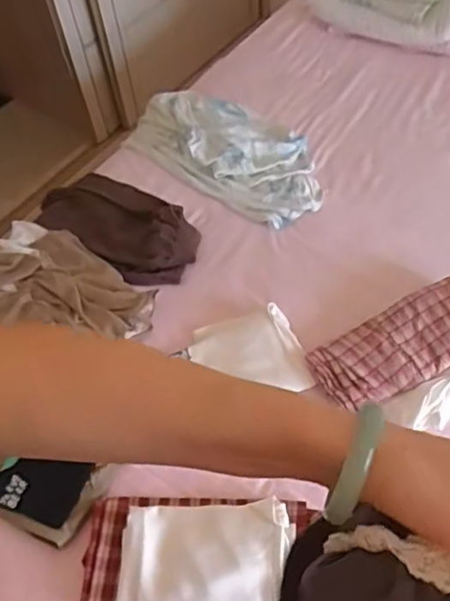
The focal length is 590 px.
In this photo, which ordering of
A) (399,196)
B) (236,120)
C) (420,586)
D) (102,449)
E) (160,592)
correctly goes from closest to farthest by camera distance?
(420,586) → (102,449) → (160,592) → (399,196) → (236,120)

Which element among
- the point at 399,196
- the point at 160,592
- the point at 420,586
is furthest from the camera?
the point at 399,196

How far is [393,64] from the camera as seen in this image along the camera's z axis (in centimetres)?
160.3

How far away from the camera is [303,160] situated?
54.92 inches

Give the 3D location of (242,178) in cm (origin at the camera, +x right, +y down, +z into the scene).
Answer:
(4.2, -25.6, 134.5)

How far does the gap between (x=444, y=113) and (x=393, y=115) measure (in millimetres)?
124

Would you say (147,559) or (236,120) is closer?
(147,559)

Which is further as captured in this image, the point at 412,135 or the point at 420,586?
the point at 412,135

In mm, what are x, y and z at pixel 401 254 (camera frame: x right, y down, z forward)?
(362, -93, 1209)

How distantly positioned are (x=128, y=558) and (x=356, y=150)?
1.04 m

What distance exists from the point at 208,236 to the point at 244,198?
0.384ft

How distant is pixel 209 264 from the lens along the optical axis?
4.037 feet

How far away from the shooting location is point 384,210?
4.228ft

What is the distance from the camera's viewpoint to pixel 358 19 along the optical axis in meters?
1.64

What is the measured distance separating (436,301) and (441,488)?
85.6 centimetres

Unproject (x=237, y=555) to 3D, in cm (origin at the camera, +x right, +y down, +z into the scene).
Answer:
(1.7, 36.7, 81.4)

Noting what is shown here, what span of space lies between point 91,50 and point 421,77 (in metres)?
0.95

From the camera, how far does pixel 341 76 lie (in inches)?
62.98

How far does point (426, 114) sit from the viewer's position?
1486 mm

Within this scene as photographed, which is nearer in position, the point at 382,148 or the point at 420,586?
the point at 420,586

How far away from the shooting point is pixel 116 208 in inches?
50.73

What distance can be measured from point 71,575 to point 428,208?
1.00 meters

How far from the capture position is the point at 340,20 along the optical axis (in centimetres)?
166.3
